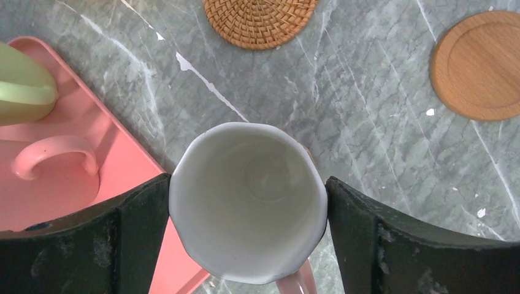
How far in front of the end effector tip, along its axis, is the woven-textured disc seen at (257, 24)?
6.2 in
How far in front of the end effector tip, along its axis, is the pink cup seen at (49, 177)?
1.0 in
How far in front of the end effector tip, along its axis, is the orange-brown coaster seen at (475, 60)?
4.5 in
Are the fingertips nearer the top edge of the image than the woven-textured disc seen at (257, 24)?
no
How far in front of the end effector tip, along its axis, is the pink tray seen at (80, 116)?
4.4 in
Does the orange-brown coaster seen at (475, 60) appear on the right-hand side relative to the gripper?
yes
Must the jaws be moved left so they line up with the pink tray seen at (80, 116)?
yes
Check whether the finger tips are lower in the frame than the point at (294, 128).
yes
